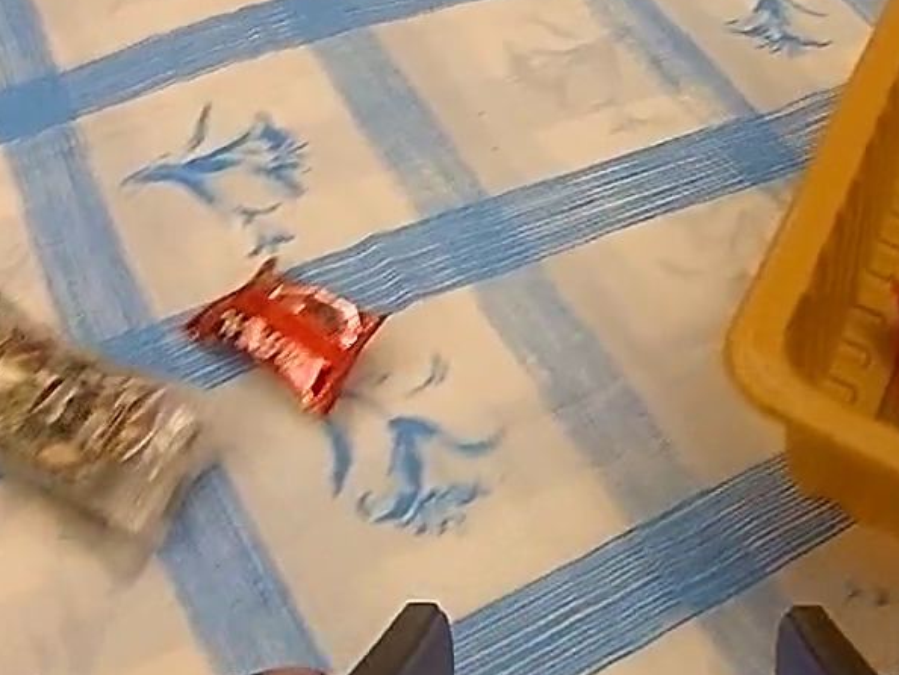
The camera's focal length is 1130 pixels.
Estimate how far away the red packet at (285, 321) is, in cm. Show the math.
Actual size ~ 2.7 cm
Edge pixels: (257, 369), (308, 284)
Size in pixels = sqrt((308 - 257)**2 + (369 - 284)**2) = 99 px
Distance = focal length * actual size / size in pixels = 1130 * 2.7 / 99 = 30.8 cm
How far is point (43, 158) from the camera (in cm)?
32.6
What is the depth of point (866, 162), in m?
0.31
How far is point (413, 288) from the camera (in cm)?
32.5
